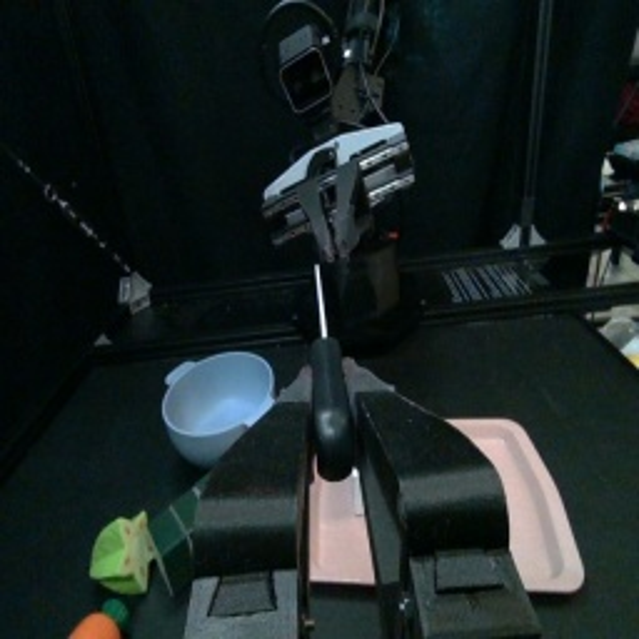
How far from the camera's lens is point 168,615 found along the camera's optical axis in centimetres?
29.5

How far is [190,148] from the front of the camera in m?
0.706

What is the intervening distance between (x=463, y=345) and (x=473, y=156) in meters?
0.318

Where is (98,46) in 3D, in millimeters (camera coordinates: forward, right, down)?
(650, -372, -347)

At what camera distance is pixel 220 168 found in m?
0.718

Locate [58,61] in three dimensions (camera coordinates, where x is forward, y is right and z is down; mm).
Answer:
(611, -413, -309)

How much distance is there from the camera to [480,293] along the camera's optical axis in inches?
25.11

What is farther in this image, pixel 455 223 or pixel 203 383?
pixel 455 223

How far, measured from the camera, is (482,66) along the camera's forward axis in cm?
66.4

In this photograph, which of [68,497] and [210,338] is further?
[210,338]

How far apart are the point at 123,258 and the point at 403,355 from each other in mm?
541

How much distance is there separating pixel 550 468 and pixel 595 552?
0.070 metres

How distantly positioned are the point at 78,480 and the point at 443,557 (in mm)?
453

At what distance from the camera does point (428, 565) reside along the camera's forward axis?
0.234ft

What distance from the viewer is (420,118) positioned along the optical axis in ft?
2.265

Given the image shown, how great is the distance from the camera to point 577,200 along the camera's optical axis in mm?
722

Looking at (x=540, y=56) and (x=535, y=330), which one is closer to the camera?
(x=535, y=330)
